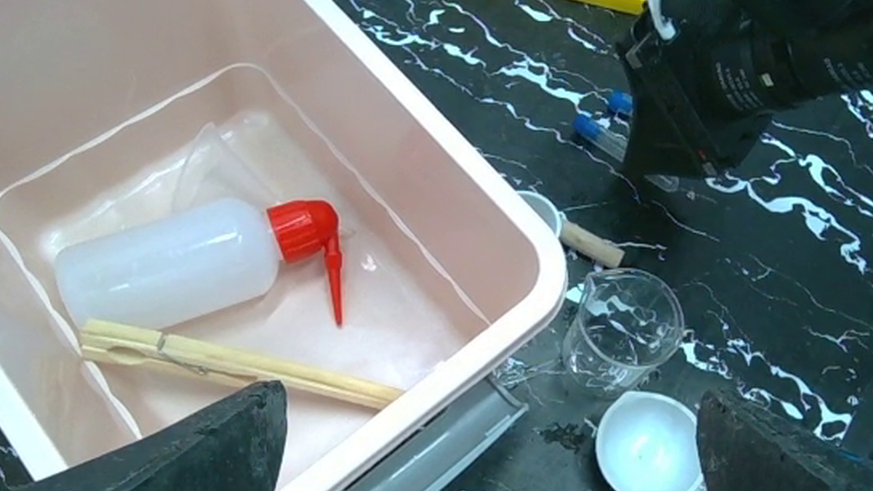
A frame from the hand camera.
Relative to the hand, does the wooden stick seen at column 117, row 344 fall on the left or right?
Measured against the claw, the wooden stick seen at column 117, row 344 lies left.
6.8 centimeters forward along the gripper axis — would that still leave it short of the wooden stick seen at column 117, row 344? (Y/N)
Y
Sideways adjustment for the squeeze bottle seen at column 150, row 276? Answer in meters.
The lateral move that lines the hand up with the squeeze bottle seen at column 150, row 276 is 0.183 meters left.
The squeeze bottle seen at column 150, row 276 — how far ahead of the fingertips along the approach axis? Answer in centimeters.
The squeeze bottle seen at column 150, row 276 lies ahead of the gripper tips, along the gripper axis, by 16.8 centimeters.
